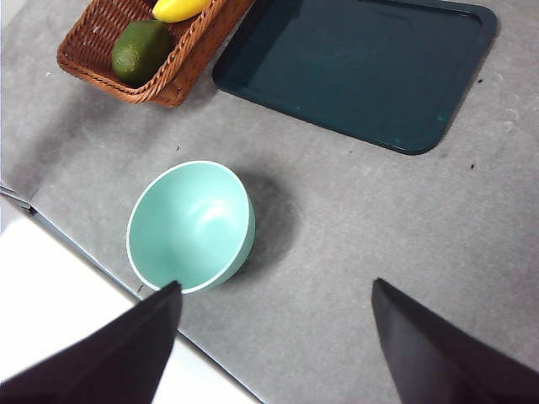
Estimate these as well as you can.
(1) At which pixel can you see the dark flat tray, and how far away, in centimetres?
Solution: column 362, row 68, 38.3 cm
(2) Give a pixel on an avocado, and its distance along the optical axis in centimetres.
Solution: column 141, row 50, 44.0 cm
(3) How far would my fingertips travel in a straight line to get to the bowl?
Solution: Roughly 27.4 cm
